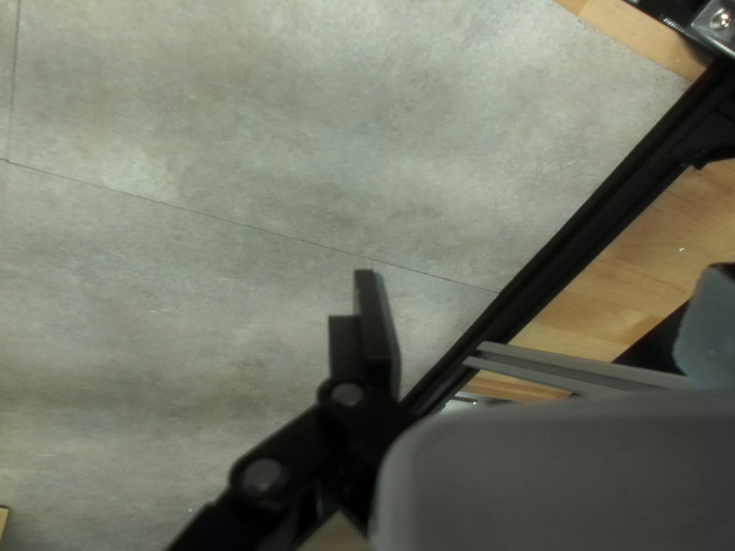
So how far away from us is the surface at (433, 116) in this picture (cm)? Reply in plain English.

The camera is separated from the surface at (433, 116) by 28.1 centimetres.

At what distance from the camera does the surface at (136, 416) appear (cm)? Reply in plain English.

Seen from the camera, the surface at (136, 416) lies at a depth of 42.2 centimetres.

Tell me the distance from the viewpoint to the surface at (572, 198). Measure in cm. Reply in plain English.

Relative to the camera, the surface at (572, 198) sits at a depth of 33.6 centimetres.

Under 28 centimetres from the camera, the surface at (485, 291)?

nope

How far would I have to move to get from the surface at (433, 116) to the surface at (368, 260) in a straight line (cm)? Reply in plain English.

Measured point to point, the surface at (433, 116) and the surface at (368, 260) are 10.1 centimetres apart.

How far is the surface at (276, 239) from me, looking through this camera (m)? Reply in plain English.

In camera coordinates, the surface at (276, 239) has a depth of 0.321 metres.

